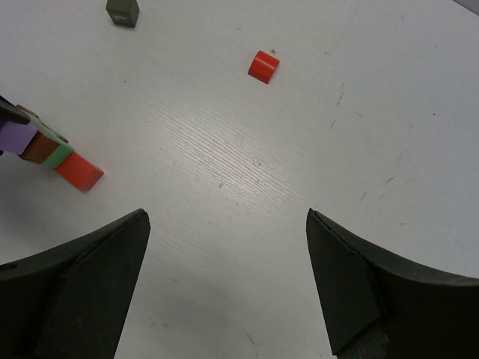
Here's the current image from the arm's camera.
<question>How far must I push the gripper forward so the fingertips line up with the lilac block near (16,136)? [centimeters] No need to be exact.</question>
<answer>Estimated 11 centimeters.</answer>
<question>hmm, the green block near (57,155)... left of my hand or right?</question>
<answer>The answer is left.</answer>
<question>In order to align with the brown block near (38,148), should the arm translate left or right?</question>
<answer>Left, that's it.</answer>
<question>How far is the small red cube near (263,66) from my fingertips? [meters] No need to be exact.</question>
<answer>It's 0.29 meters.</answer>
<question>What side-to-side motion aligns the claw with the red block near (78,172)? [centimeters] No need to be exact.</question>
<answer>Approximately 18 centimeters left.</answer>
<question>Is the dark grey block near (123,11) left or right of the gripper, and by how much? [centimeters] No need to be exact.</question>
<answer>About 14 centimeters left, I think.</answer>
